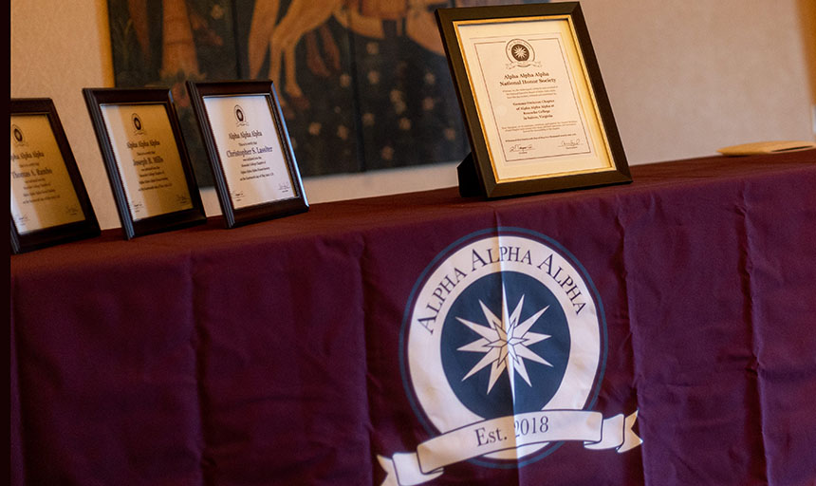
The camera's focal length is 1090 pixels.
**Question:** how far away is the framed certificate @ x=45, y=181 from the camera in this shot
**Answer:** 7.4 feet.

**Question:** how far away is the white certificate mat @ x=532, y=98 from the camera in this shot
**Answer:** 8.6 feet.

**Question:** how far away is the black picture frame @ x=76, y=183 from the camera in this shot
**Answer:** 7.6 feet.

**Question:** how far away is the circular logo emblem @ x=502, y=339 from the camera in this shot
**Answer:** 7.5 feet.

